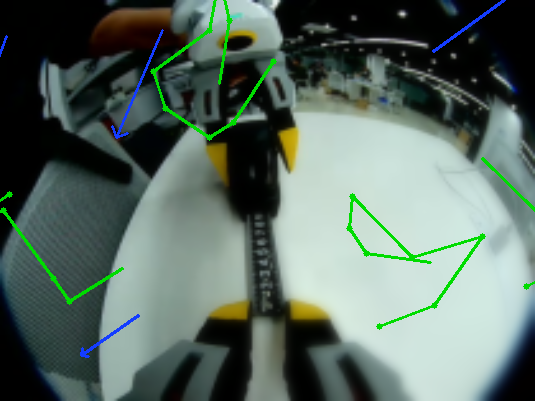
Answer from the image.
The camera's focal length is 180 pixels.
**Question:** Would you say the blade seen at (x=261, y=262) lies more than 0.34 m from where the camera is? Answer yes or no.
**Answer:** No.

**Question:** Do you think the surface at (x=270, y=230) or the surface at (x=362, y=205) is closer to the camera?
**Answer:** surface at (x=270, y=230)

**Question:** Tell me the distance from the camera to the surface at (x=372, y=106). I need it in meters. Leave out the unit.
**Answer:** 2.988

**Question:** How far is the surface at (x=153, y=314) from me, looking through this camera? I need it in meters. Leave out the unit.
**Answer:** 0.115

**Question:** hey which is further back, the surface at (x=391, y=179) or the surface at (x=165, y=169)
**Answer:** surface at (x=165, y=169)

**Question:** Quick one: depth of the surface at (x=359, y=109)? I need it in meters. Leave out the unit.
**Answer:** 2.950

